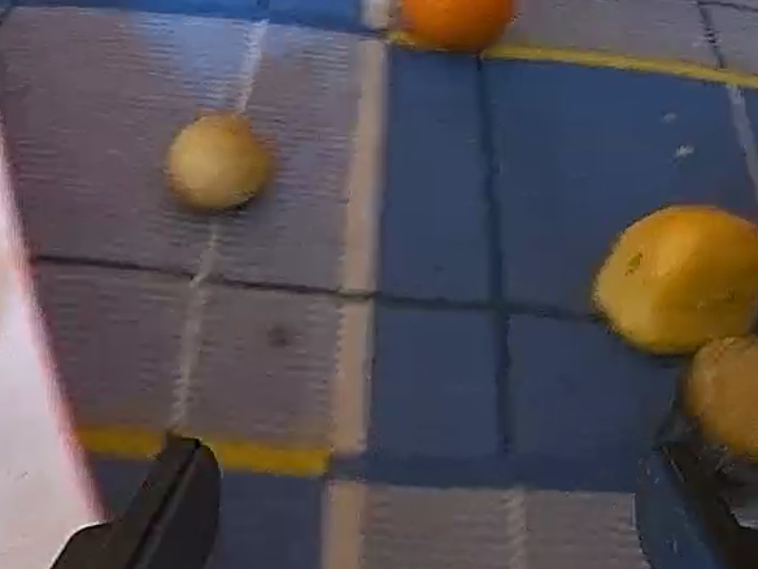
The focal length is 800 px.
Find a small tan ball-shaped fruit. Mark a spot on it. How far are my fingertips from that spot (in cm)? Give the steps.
Where the fingertips would meet: at (424, 450), depth ≈ 13.1 cm
Small tan ball-shaped fruit: at (218, 164), depth ≈ 20.3 cm
Ahead = object depth − fingertip depth = 20.3 − 13.1 = 7.2 cm
Right of the fingertips ≈ -5.4 cm
Down from the fingertips ≈ -5.5 cm
Straight-line distance = √(ahead² + right² + down²) = √(7.2² + (-5.4)² + (-5.5)²) = 10.5 cm
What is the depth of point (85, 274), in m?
0.20
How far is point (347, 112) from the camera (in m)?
0.25
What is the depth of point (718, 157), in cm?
26.0
